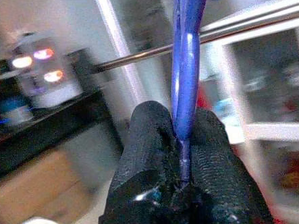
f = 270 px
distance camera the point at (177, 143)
7.5 cm.
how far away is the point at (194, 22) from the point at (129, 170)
3.9 cm.
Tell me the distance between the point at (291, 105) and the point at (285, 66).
13.3 cm.
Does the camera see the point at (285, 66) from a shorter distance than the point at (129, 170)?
No.
